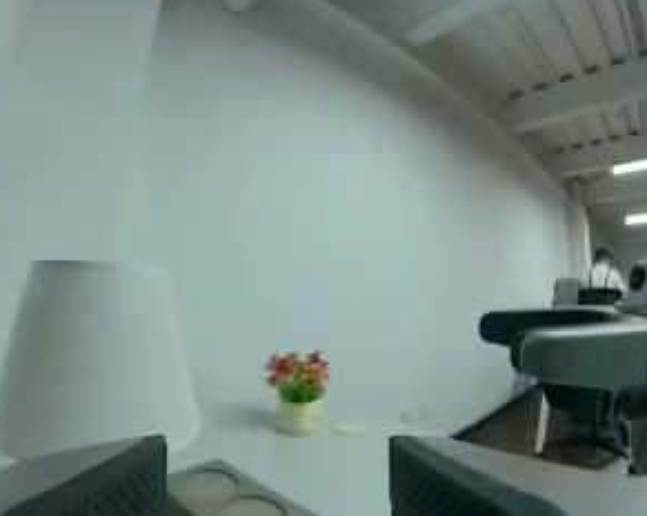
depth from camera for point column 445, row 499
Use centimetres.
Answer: 7.6 cm.
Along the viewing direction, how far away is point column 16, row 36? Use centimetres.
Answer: 58.5 cm.
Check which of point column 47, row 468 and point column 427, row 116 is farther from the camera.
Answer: Point column 427, row 116.
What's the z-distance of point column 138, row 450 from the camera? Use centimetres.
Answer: 8.6 cm.
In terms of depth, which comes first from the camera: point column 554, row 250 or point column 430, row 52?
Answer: Point column 430, row 52.
